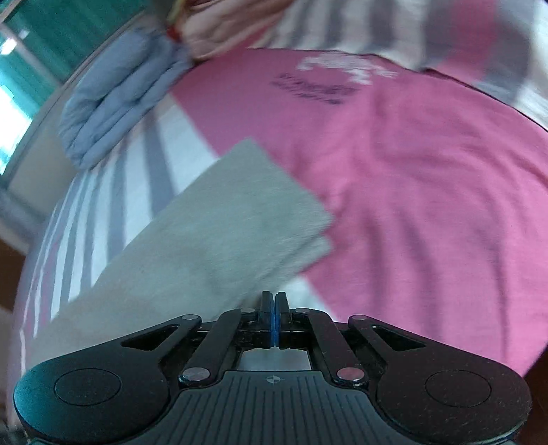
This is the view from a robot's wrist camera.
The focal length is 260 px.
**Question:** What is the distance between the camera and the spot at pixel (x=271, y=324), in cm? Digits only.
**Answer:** 9.6

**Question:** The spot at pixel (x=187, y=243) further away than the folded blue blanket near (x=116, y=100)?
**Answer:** no

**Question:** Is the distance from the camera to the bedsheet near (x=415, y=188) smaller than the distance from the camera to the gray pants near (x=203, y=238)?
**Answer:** yes

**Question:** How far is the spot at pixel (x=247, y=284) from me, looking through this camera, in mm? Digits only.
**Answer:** 177

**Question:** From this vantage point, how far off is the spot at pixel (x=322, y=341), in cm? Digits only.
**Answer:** 7.2

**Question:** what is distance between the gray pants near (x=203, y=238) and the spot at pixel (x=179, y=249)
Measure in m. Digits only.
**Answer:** 0.030

